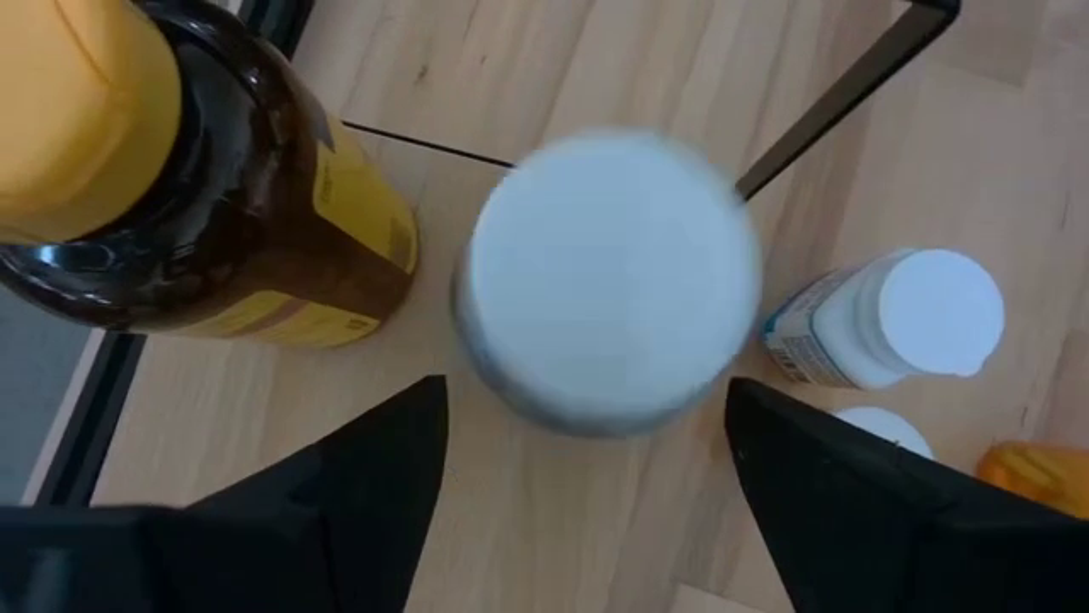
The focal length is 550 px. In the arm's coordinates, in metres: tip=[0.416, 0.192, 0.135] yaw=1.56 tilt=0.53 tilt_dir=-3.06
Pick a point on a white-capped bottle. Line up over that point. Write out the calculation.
White-capped bottle: pixel (613, 280)
Going straight down, the gripper lands at: (599, 407)
Error right in the image: about 0.002 m
Error up in the image: about 0.021 m
Image right, in the arm's axes = (cos(yaw), sin(yaw)) = (cos(1.56), sin(1.56)) = (0.011, 1.000)
Image up, in the arm's axes = (-sin(yaw), cos(yaw)) = (-1.000, 0.011)
Move = error right * image right + error up * image up = 0.002 * (0.011, 1.000) + 0.021 * (-1.000, 0.011) = (-0.021, 0.002) m
New position = tip + move = (0.416, 0.192) + (-0.021, 0.002) = (0.395, 0.194) m
Length of the move = sqrt((-0.021)^2 + 0.002^2) = 0.021 m
Lined up before moving (within 0.02 m)? 0.021 >= 0.02, so no
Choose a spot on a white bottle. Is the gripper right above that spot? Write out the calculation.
White bottle: pixel (883, 324)
Going straight down, the gripper lands at: (599, 407)
Error right in the image: about 0.090 m
Error up in the image: about 0.026 m
Image right, in the arm's axes = (cos(yaw), sin(yaw)) = (cos(1.56), sin(1.56)) = (0.011, 1.000)
Image up, in the arm's axes = (-sin(yaw), cos(yaw)) = (-1.000, 0.011)
Move = error right * image right + error up * image up = 0.090 * (0.011, 1.000) + 0.026 * (-1.000, 0.011) = (-0.025, 0.090) m
New position = tip + move = (0.416, 0.192) + (-0.025, 0.090) = (0.391, 0.282) m
Length of the move = sqrt((-0.025)^2 + 0.090^2) = 0.093 m
Lined up (within 0.02 m)? 0.093 >= 0.02, so no
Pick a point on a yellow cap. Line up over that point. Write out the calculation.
Yellow cap: pixel (82, 116)
Going straight down, the gripper lands at: (599, 407)
Error right in the image: about -0.073 m
Error up in the image: about 0.040 m
Image right, in the arm's axes = (cos(yaw), sin(yaw)) = (cos(1.56), sin(1.56)) = (0.011, 1.000)
Image up, in the arm's axes = (-sin(yaw), cos(yaw)) = (-1.000, 0.011)
Move = error right * image right + error up * image up = -0.073 * (0.011, 1.000) + 0.040 * (-1.000, 0.011) = (-0.041, -0.073) m
New position = tip + move = (0.416, 0.192) + (-0.041, -0.073) = (0.375, 0.119) m
Length of the move = sqrt((-0.041)^2 + (-0.073)^2) = 0.084 m
Lined up before moving (within 0.02 m)? 0.084 >= 0.02, so no
